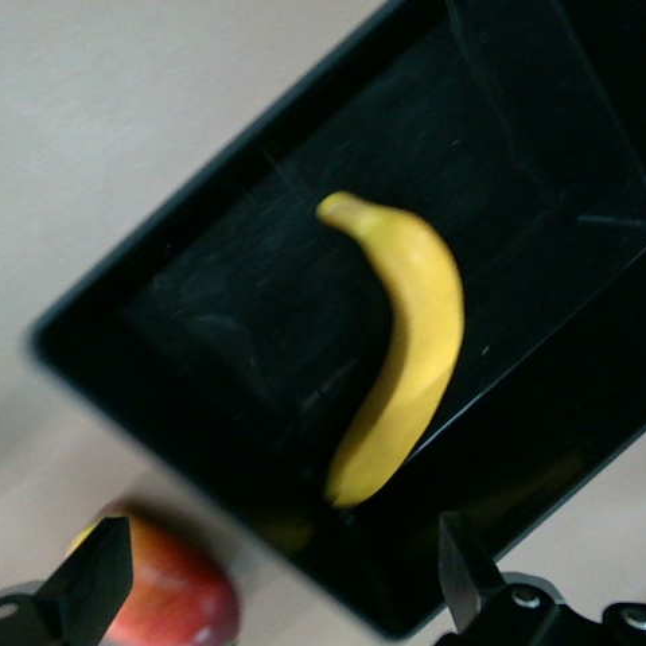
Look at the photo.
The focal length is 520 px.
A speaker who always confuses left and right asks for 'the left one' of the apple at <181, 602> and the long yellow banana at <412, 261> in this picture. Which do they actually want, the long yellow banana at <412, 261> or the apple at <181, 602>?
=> the long yellow banana
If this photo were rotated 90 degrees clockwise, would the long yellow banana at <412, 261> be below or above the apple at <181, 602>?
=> below
